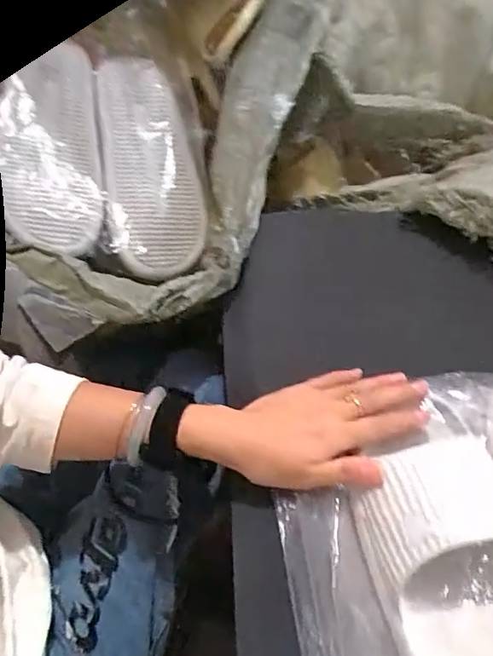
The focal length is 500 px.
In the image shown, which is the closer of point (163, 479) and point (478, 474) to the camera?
point (478, 474)

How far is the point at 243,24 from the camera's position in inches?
25.24

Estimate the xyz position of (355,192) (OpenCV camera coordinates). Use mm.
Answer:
(129, -161, 599)

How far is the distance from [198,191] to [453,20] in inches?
16.26

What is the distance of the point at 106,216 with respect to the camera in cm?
54.6

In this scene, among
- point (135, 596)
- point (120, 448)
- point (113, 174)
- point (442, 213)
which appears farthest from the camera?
point (113, 174)

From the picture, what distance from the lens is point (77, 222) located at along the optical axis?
538mm

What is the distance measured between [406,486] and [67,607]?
0.31 m

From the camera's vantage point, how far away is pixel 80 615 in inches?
16.95

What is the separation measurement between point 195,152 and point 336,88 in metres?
0.20

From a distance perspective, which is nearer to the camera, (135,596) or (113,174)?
(135,596)

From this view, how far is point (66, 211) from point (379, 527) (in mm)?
432

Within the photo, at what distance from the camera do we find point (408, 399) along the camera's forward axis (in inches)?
15.55

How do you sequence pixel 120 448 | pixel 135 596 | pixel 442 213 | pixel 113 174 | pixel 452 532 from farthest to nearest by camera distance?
pixel 113 174 → pixel 442 213 → pixel 135 596 → pixel 120 448 → pixel 452 532

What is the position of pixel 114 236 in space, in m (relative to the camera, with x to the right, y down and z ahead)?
(-0.143, -0.099, 0.546)

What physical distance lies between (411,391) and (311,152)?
1.294ft

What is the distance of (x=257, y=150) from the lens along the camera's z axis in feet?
1.86

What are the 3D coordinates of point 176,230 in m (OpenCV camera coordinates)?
(-0.082, -0.115, 0.594)

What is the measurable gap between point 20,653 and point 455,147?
69.8cm

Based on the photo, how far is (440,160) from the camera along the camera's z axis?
64.6 cm

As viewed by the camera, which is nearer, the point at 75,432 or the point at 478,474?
the point at 478,474

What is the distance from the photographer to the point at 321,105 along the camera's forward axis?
612 millimetres

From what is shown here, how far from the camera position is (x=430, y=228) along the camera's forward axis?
20.23 inches
